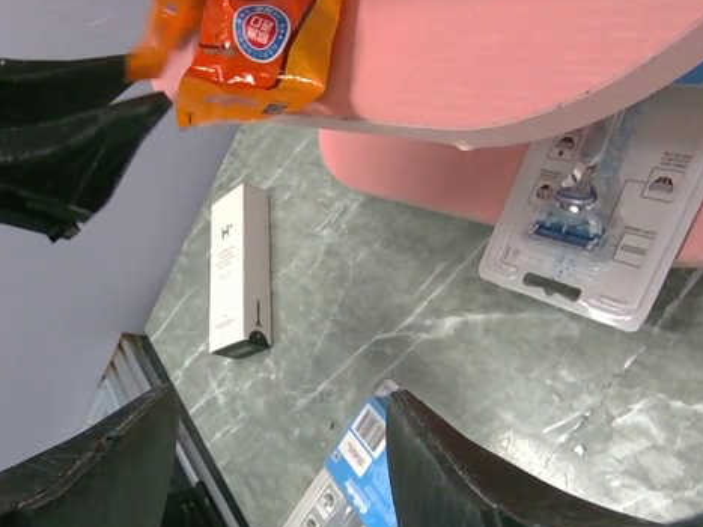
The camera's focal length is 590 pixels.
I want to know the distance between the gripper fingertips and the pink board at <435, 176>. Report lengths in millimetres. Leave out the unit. 310
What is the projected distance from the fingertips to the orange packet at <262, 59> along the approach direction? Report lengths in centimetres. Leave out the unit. 16.0
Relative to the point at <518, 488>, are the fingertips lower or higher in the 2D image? higher
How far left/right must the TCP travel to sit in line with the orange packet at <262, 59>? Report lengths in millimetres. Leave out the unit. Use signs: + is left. +11
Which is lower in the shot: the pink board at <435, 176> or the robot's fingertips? the robot's fingertips
